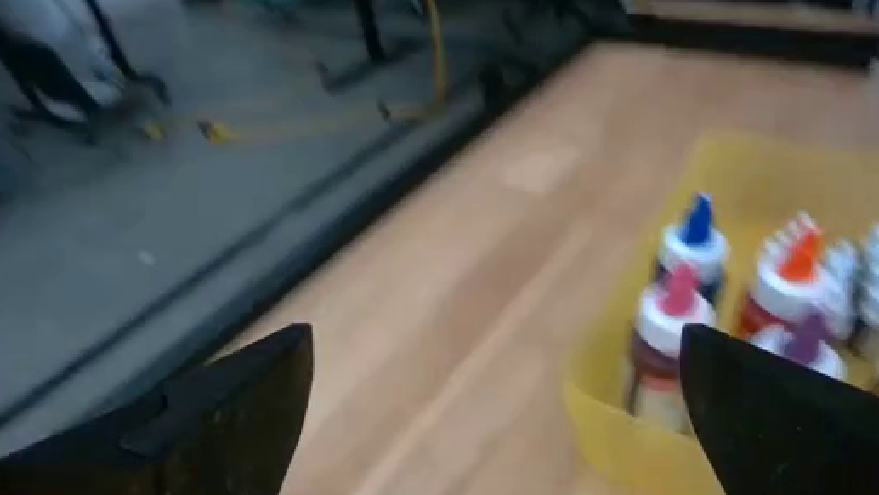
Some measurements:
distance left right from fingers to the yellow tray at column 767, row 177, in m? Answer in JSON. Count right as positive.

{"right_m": 0.218}

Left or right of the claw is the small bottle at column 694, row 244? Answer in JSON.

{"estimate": "right"}

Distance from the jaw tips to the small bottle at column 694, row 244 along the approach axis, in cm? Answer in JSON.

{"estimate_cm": 14.6}

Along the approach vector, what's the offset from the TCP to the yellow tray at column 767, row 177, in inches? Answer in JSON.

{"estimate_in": 11.6}

